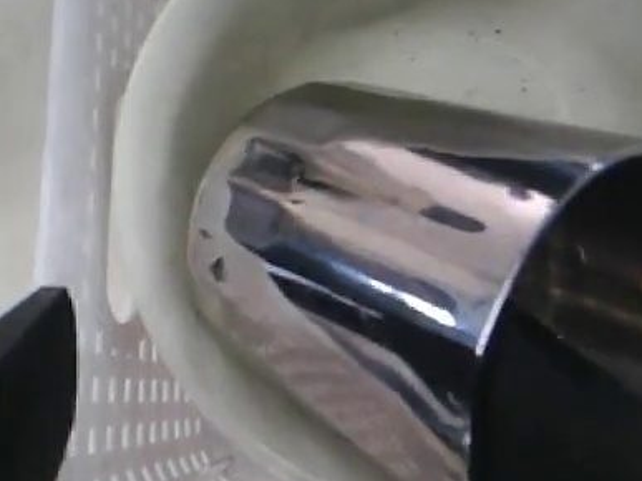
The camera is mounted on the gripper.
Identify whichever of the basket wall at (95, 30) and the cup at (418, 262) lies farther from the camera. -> the basket wall
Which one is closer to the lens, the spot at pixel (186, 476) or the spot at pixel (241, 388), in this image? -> the spot at pixel (241, 388)
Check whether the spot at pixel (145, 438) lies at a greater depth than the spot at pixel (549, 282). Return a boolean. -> true
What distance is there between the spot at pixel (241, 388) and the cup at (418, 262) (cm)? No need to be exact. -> approximately 5 centimetres
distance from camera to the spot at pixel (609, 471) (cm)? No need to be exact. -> approximately 8 centimetres
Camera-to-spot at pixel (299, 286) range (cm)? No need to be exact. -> approximately 13 centimetres
